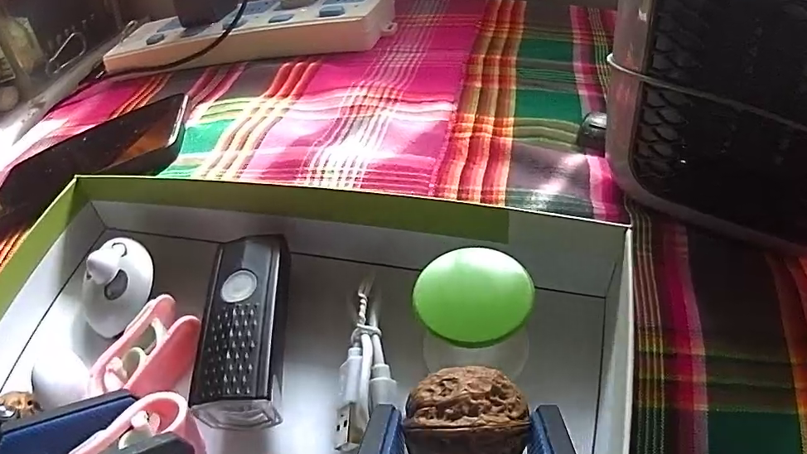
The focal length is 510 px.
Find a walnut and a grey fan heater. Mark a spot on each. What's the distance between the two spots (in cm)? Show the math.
Walnut: pixel (466, 418), depth ≈ 10.7 cm
Grey fan heater: pixel (770, 45), depth ≈ 12.3 cm
Gap across the image ≈ 14.1 cm
Depth gap = 12.3 − 10.7 = 1.6 cm
Distance = √(gap across the image² + depth gap²) = √(14.1² + 1.6²) = 14.2 cm
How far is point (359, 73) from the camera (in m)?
0.293
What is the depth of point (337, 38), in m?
0.306
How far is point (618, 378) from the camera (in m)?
0.123
